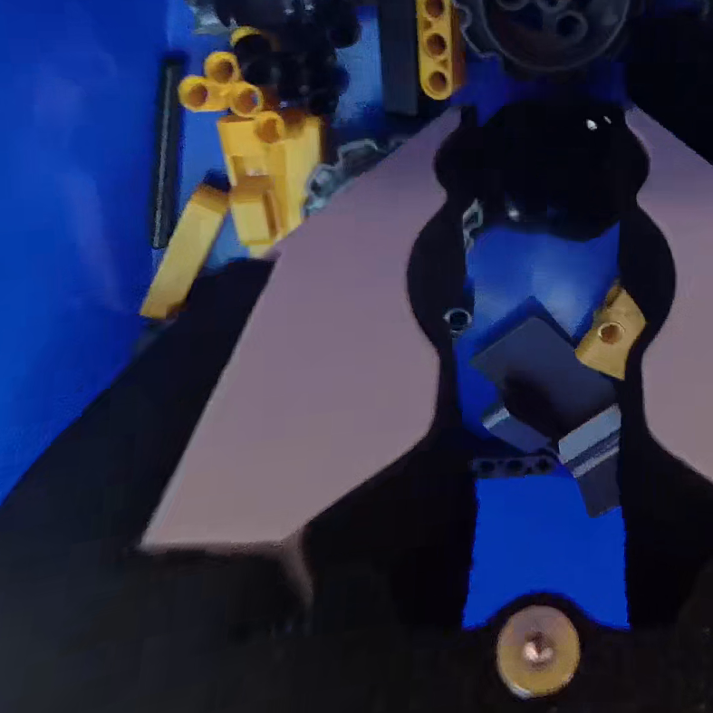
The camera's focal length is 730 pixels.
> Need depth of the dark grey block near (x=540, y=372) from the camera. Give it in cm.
19.5 cm
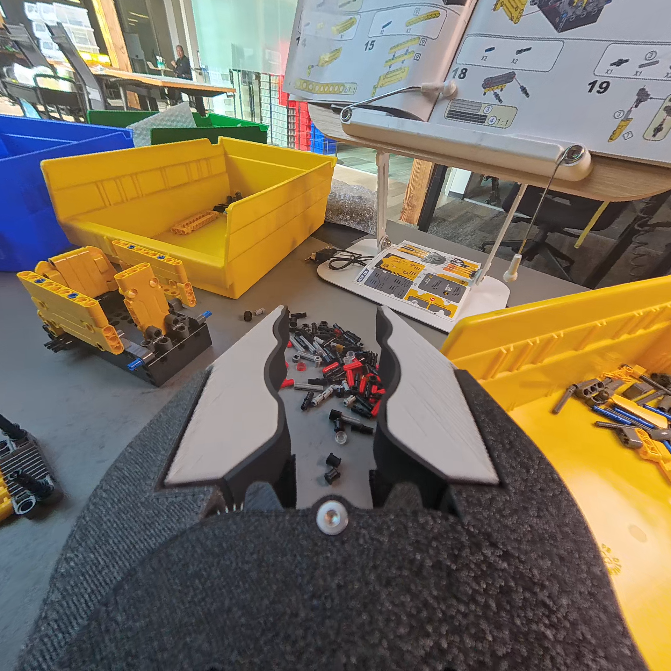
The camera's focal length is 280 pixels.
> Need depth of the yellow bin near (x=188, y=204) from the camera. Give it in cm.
43.7 cm
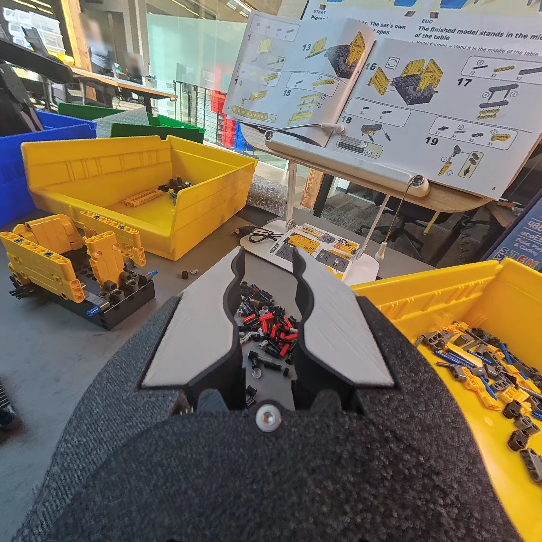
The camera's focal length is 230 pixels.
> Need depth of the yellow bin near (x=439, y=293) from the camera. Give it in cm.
23.6 cm
